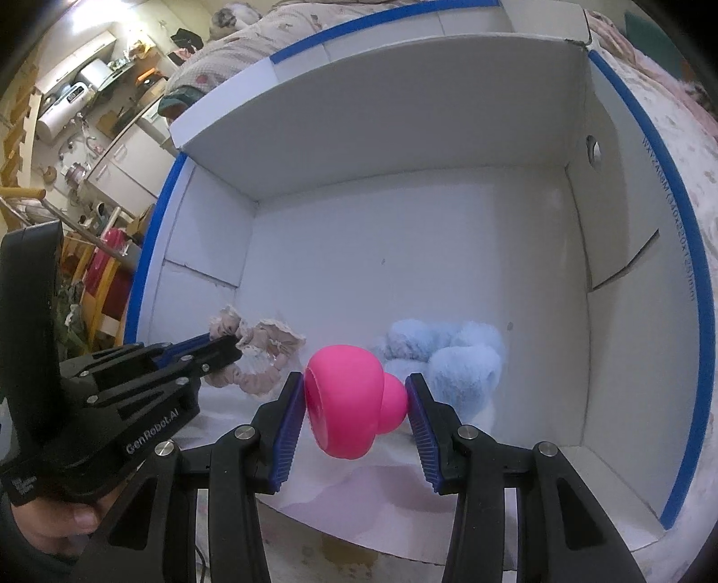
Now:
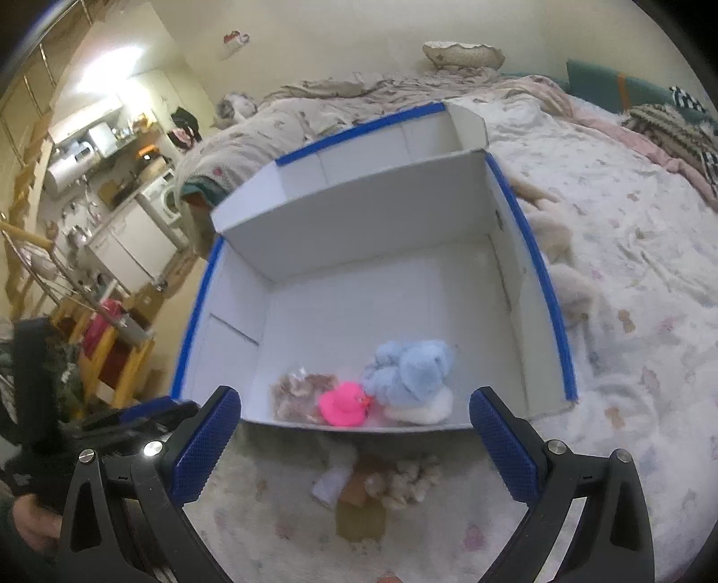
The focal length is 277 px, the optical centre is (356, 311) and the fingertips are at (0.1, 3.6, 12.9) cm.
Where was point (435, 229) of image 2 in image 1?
[491, 144]
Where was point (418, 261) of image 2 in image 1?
[462, 187]
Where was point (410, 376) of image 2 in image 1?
[440, 392]
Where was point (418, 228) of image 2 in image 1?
[465, 139]
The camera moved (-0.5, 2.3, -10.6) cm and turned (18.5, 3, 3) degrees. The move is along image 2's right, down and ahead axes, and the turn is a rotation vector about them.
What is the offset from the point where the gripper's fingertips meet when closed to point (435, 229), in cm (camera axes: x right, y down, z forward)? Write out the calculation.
Same point in image 1: (491, 144)
Lens distortion: too large to triangulate
Depth ~ 30.6 cm
Right of the camera ~ 9.2 cm
Down from the camera ~ -9.6 cm
Offset = (right, down, depth) - fingertips = (9.2, -9.6, 30.6) - (0.1, 3.6, 12.9) = (9.1, -13.2, 17.7) cm
Is that point where the fingertips would close? no
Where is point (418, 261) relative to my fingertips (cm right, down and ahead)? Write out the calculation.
Same point in image 1: (462, 187)
Lens distortion: too large to triangulate
Depth ~ 32.8 cm
Right of the camera ~ 7.6 cm
Down from the camera ~ -6.1 cm
Offset = (right, down, depth) - fingertips = (7.6, -6.1, 32.8) - (0.1, 3.6, 12.9) = (7.5, -9.7, 19.9) cm
Is that point where the fingertips would close? no
